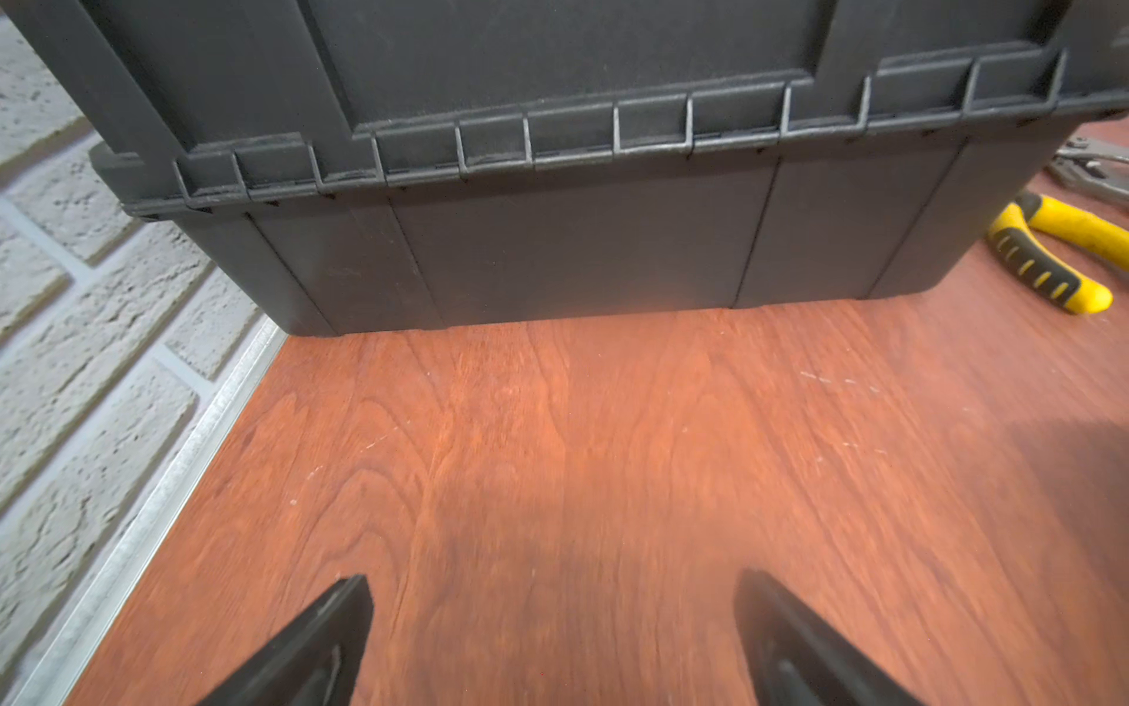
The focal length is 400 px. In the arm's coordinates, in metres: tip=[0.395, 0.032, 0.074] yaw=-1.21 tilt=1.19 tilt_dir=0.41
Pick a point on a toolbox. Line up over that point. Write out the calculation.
Toolbox: pixel (425, 163)
Going straight down, the gripper lands at: (577, 637)
Error right in the picture: about -0.047 m
Error up in the picture: about 0.134 m
Picture right, in the arm's axes = (cos(yaw), sin(yaw)) = (cos(-1.21), sin(-1.21)) = (0.353, -0.936)
Picture up, in the arm's axes = (-sin(yaw), cos(yaw)) = (0.936, 0.353)
Move = error right * picture right + error up * picture up = -0.047 * (0.353, -0.936) + 0.134 * (0.936, 0.353) = (0.109, 0.091) m
Goal = tip + move = (0.395, 0.032) + (0.109, 0.091) = (0.504, 0.123) m
Distance to move = sqrt(0.109^2 + 0.091^2) = 0.142 m
Already lined up (within 0.02 m)? 0.142 >= 0.02, so no
